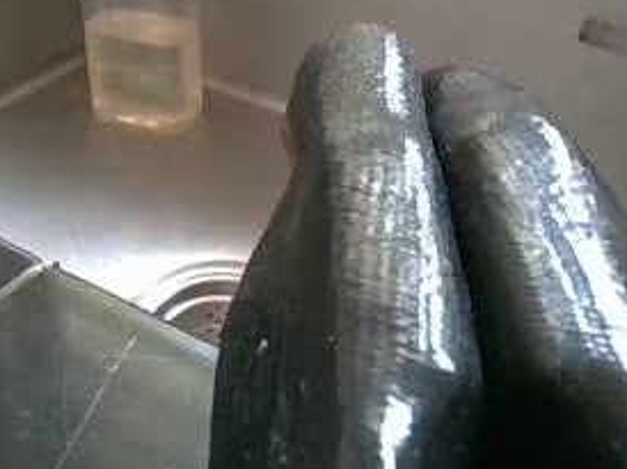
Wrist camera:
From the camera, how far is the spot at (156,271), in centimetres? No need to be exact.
54 cm
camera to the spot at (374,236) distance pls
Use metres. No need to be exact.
0.06 m
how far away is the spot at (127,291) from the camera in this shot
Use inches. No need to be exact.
21 in
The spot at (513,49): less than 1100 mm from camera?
yes
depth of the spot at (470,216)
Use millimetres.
68 mm
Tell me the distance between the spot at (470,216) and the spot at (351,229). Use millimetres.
11 mm
